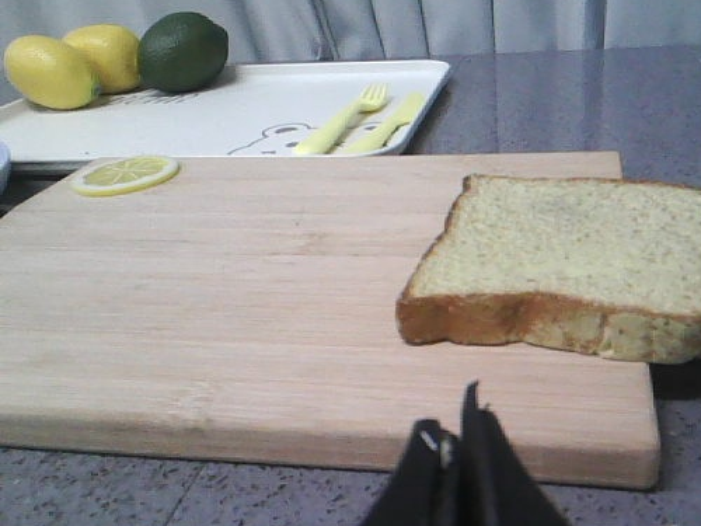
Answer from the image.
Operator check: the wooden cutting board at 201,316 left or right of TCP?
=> Left
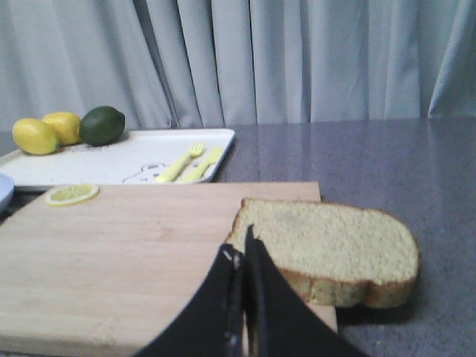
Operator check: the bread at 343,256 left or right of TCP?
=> Right
